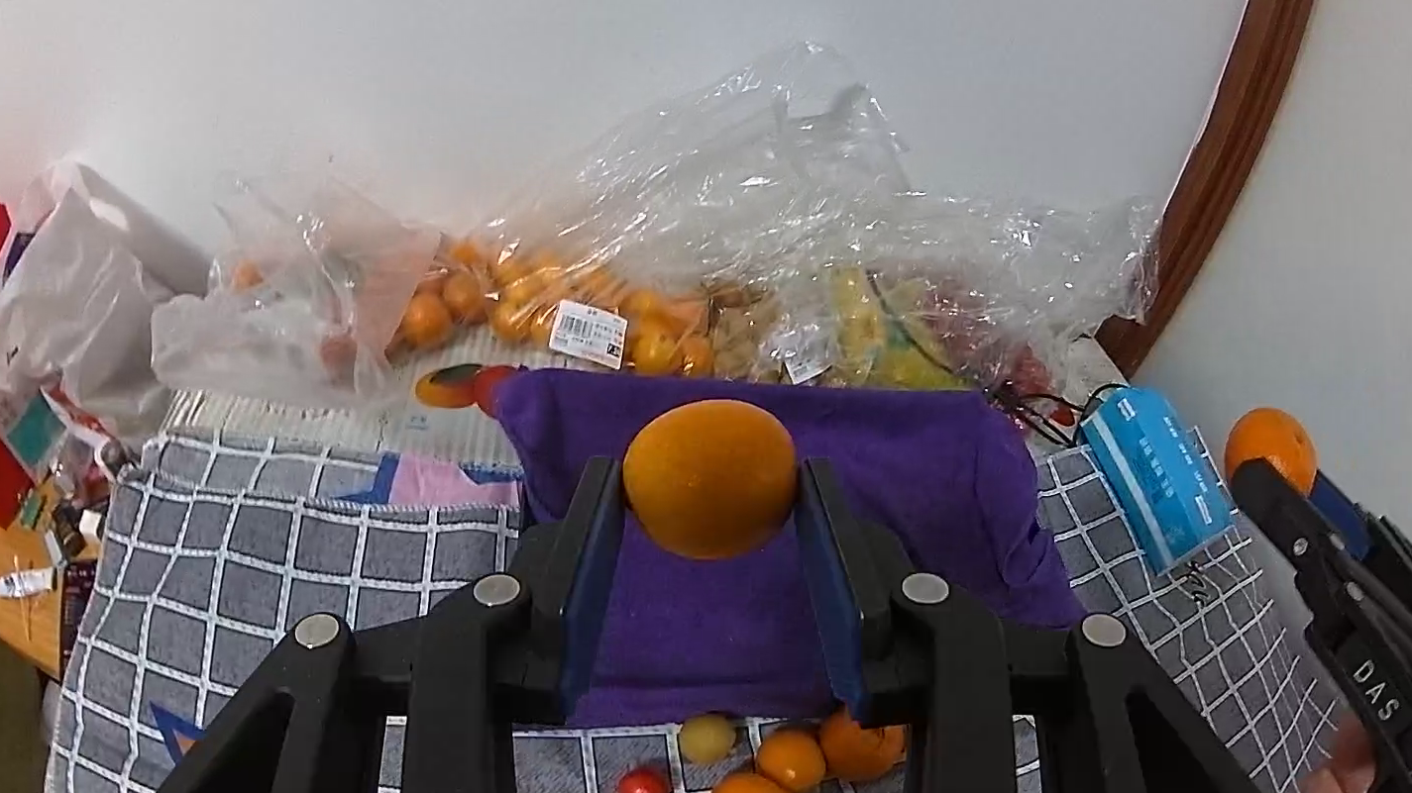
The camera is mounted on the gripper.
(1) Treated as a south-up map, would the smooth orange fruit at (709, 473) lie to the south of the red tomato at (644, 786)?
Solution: yes
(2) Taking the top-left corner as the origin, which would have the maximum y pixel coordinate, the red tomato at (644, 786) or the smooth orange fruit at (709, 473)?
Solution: the red tomato
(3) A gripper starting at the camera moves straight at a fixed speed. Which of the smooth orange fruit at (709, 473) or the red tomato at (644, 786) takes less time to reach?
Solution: the smooth orange fruit
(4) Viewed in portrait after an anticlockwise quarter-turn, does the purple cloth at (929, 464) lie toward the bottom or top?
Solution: top
